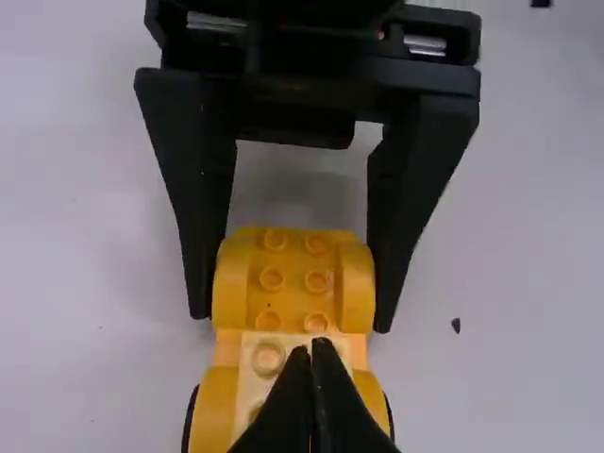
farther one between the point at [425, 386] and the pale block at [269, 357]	point at [425, 386]
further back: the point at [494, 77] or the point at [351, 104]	point at [494, 77]
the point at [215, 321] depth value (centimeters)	12.3
